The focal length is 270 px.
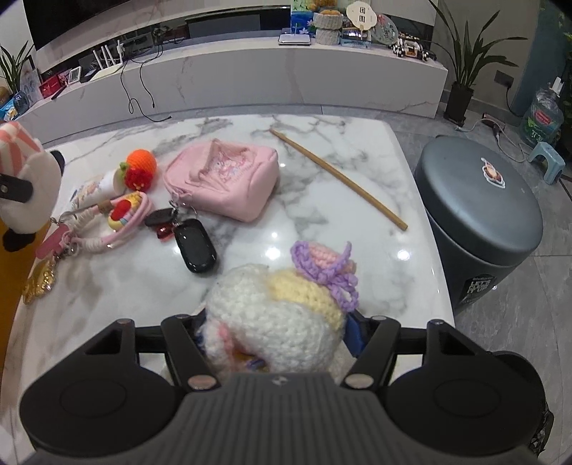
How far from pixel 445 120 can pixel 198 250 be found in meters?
1.496

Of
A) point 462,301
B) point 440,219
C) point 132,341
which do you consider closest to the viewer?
point 132,341

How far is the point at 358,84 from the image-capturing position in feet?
3.521

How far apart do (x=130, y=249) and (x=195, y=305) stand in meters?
0.101

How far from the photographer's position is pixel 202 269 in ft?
0.725

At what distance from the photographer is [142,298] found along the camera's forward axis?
216mm

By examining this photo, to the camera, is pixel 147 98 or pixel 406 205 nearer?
pixel 406 205

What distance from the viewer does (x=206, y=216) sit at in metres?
0.268

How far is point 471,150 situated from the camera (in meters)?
0.342

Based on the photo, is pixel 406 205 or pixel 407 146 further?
pixel 407 146

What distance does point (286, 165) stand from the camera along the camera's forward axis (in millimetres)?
310

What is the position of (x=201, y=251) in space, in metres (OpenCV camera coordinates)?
(-0.070, 0.009, 0.227)

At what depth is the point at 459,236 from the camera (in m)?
0.292

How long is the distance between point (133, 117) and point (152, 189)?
1301 millimetres

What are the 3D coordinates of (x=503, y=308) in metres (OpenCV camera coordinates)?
(0.672, 0.204, 0.588)

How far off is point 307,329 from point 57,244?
1.030 ft

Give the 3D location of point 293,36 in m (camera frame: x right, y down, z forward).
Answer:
(0.056, -0.996, 1.030)

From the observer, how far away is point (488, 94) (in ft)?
3.791

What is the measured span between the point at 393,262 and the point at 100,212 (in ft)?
1.069

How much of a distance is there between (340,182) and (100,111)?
61.46 inches

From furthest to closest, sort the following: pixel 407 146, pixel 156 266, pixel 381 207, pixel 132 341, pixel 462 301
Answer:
pixel 407 146, pixel 462 301, pixel 381 207, pixel 156 266, pixel 132 341

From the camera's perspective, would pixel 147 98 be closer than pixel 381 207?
No

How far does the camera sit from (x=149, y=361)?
170 millimetres
